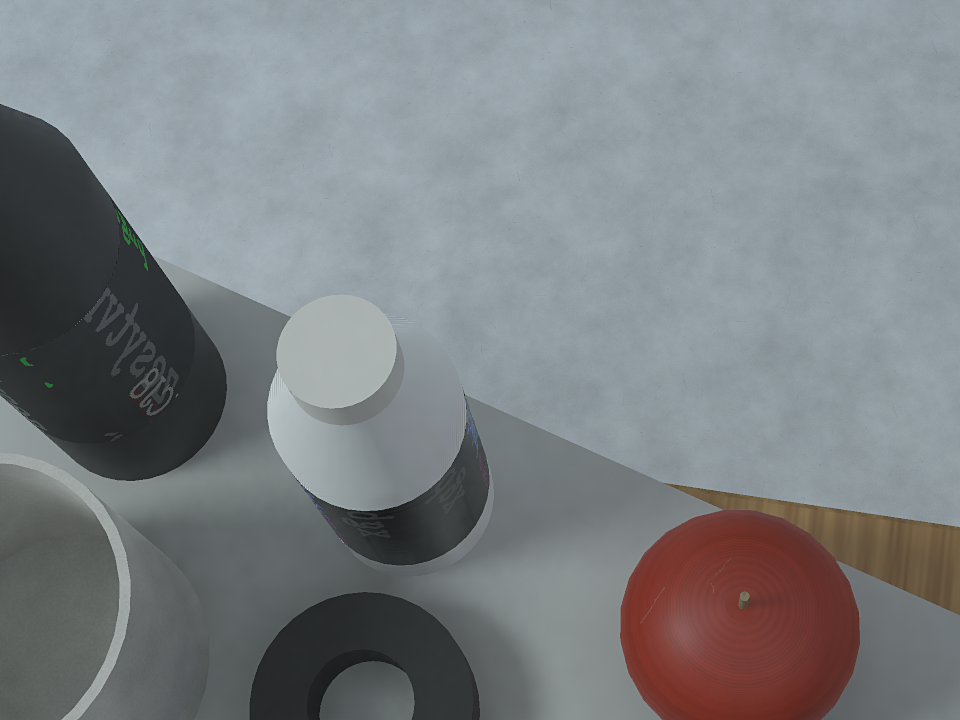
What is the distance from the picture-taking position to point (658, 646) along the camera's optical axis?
1.465 feet

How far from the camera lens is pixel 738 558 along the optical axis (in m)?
0.446

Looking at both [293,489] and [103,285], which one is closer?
[103,285]

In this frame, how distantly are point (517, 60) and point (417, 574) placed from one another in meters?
1.107

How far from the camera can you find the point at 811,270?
1455 millimetres

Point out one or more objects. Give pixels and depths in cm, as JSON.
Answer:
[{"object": "bottle", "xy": [380, 435], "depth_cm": 41.9}]

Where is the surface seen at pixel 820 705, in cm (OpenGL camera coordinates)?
(9.2, -9.4, -44.7)

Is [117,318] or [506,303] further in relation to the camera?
[506,303]

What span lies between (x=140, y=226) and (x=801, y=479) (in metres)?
0.649

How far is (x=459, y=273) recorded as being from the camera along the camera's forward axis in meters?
1.490

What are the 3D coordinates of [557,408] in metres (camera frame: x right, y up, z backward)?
(0.067, -0.042, -1.435)

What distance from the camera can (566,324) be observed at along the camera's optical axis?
4.796ft

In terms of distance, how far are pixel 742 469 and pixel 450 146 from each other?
409mm

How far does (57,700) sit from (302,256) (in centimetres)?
102.4

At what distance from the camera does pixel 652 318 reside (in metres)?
1.455

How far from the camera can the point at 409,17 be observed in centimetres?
159.2

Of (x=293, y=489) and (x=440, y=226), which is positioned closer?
(x=293, y=489)

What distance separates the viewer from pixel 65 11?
1.637 metres
